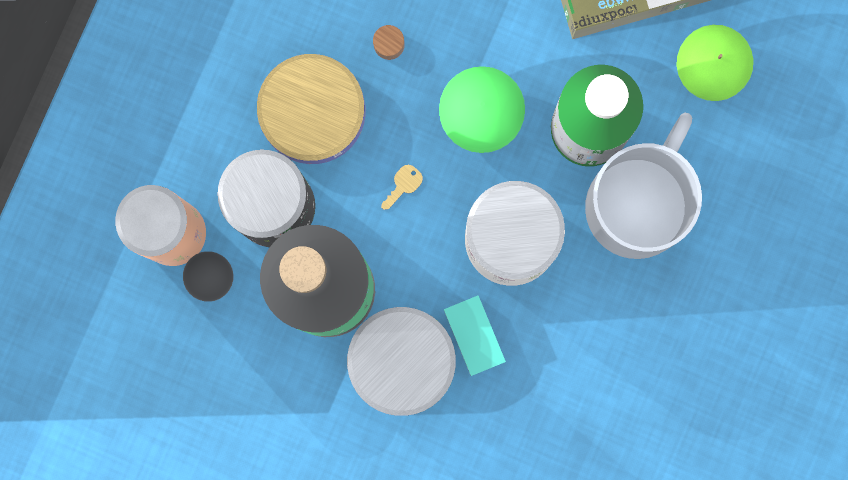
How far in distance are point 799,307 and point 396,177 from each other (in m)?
0.34

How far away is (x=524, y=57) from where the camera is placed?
1.71 m

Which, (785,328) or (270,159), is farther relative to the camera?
(785,328)

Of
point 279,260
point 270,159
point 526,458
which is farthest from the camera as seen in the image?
point 526,458

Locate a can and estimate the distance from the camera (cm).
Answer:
(514, 232), 158.7 cm

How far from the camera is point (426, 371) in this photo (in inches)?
65.19

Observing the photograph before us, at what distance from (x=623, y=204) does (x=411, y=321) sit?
19.6cm

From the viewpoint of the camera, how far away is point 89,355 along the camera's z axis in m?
1.70

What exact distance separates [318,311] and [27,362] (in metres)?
0.33

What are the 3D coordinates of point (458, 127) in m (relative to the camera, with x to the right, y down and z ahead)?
(0.027, -0.087, 1.647)

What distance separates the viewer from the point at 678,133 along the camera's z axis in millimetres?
1619

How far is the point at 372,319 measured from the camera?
5.447 ft

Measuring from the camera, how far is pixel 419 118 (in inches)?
67.12

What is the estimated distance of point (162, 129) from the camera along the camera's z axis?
1706mm

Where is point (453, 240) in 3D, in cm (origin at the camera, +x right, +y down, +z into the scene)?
(2.4, 0.0, 169.8)

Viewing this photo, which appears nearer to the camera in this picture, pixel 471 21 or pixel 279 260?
pixel 279 260

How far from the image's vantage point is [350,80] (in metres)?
1.67

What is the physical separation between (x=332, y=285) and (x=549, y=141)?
1.017ft
